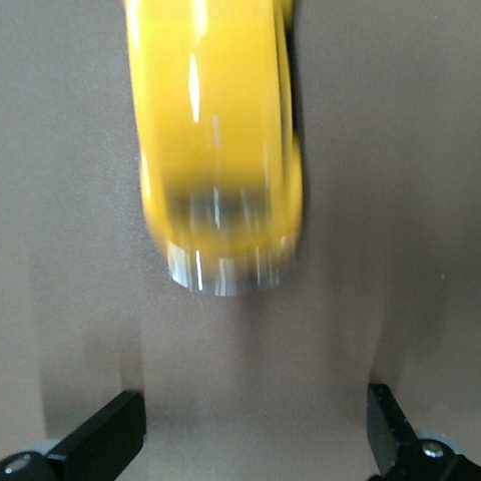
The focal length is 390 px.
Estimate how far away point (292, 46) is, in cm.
12.1
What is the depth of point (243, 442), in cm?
14.0
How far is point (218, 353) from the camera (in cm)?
13.4
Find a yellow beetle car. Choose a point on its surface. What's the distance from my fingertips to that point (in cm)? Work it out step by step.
Where the fingertips would meet: pixel (253, 391), depth ≈ 16.4 cm
Yellow beetle car: pixel (221, 187), depth ≈ 10.9 cm
Ahead = object depth - fingertip depth = 10.9 - 16.4 = -5.5 cm
Right of the fingertips ≈ -0.5 cm
Down from the fingertips ≈ -7.8 cm
Total distance = sqrt(ahead^2 + right^2 + down^2) = sqrt((-5.5)^2 + (-0.5)^2 + (-7.8)^2) = 9.6 cm
